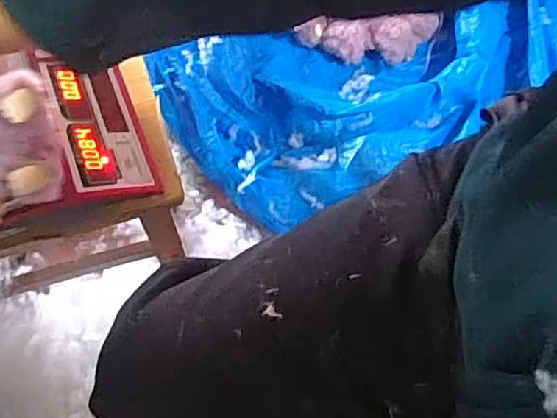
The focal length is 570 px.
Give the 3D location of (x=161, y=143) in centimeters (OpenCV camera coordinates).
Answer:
(-12.7, -7.1, 60.8)

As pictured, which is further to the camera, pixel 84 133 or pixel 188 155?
pixel 188 155

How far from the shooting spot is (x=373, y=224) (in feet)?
1.441

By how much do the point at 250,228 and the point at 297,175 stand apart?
0.437 ft

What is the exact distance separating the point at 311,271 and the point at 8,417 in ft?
1.406

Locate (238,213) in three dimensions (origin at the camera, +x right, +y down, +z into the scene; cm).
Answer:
(-7.3, 0.9, 103.2)

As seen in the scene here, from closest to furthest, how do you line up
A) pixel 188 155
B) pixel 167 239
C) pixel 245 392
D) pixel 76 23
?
pixel 76 23 < pixel 245 392 < pixel 167 239 < pixel 188 155

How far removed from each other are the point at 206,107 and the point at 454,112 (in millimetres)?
479

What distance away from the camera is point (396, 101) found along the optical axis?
113.3cm

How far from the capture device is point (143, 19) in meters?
0.341

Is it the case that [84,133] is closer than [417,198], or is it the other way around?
[417,198]

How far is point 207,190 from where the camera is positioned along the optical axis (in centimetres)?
105.8

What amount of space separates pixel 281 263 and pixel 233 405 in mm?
111

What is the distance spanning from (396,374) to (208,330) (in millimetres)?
145

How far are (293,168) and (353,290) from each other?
666 mm

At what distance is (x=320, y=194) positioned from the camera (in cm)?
104.2

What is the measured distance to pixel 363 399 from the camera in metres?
0.440

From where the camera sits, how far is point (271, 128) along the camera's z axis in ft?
3.563

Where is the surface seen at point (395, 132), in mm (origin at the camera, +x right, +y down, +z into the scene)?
(222, -147, 1120)

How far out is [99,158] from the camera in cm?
53.6

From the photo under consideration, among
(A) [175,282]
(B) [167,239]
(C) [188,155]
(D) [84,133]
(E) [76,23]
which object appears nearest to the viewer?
(E) [76,23]

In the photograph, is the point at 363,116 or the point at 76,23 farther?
the point at 363,116

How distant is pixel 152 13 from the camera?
1.109ft
